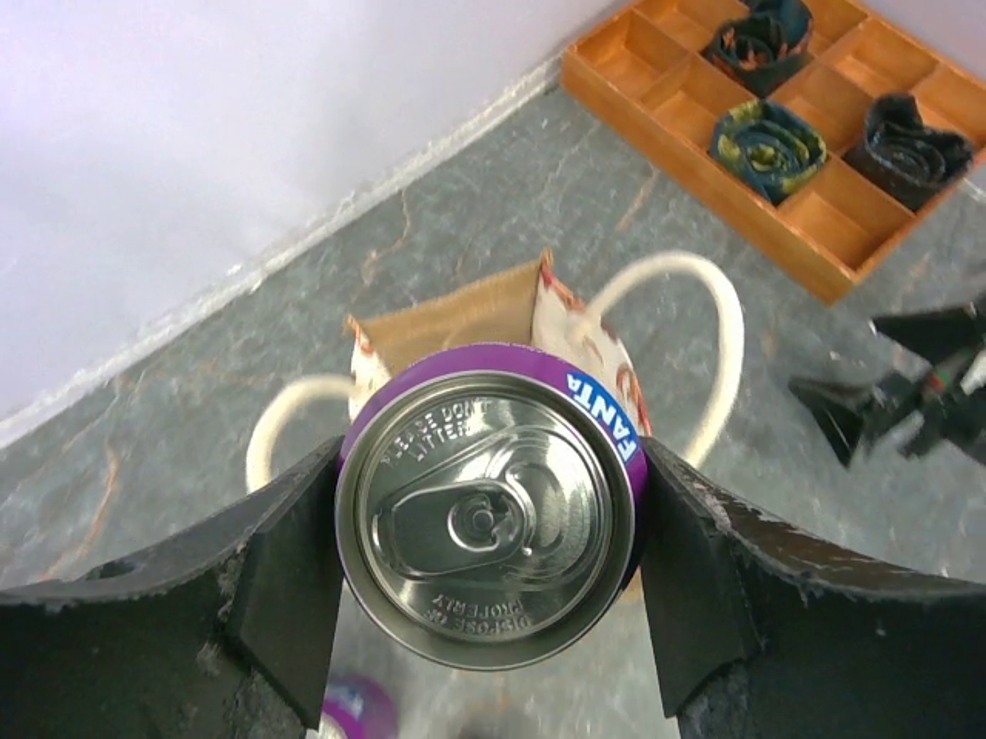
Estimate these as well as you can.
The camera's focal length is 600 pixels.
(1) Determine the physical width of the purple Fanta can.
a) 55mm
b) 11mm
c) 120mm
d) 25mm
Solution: a) 55mm
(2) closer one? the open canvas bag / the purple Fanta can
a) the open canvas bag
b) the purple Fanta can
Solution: b) the purple Fanta can
